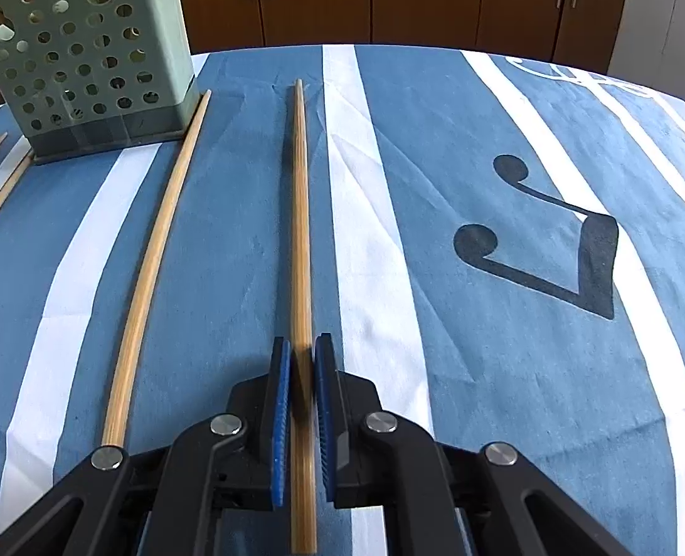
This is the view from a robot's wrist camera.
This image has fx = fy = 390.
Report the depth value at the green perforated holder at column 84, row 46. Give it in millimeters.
approx. 152 millimeters
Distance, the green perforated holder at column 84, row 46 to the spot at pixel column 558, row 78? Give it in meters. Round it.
approx. 0.40 meters
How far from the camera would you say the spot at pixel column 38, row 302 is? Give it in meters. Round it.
approx. 0.14 meters
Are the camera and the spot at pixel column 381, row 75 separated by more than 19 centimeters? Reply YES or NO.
YES
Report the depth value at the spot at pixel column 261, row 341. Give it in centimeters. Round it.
approx. 14 centimeters
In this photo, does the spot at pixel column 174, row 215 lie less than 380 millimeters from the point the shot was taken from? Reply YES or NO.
YES
